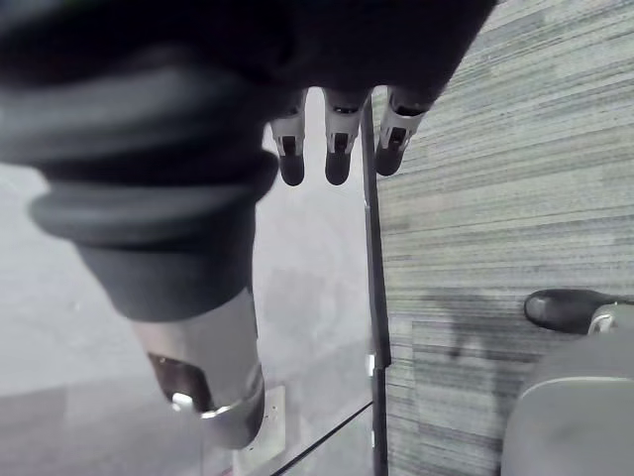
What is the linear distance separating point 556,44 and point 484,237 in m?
0.375

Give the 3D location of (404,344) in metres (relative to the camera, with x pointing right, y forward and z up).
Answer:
(0.203, 0.631, -0.203)

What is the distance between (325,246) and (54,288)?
1.335 ft

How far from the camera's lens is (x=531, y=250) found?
52.7cm

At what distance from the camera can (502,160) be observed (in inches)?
22.44

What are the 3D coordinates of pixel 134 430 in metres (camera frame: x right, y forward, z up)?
(-0.158, 0.268, -0.165)

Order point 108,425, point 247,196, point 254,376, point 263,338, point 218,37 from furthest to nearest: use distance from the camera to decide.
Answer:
point 263,338, point 108,425, point 254,376, point 247,196, point 218,37

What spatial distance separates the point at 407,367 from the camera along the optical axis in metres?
0.621

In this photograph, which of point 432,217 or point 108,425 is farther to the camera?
point 432,217

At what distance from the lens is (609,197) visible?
1.554 ft

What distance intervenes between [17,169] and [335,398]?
1.702ft

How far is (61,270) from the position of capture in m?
0.241

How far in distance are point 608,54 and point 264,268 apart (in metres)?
0.680

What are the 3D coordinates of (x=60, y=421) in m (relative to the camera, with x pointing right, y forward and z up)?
(-0.192, 0.227, -0.134)

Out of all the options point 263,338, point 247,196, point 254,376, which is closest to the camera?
point 247,196

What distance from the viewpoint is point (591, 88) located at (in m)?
0.499

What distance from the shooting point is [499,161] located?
0.572m

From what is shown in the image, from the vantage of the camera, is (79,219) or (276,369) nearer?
(79,219)

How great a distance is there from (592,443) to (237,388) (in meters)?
0.205

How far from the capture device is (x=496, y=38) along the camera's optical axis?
23.48 inches

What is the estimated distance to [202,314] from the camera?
0.072 meters

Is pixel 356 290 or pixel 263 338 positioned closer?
pixel 263 338

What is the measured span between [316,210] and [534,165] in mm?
404
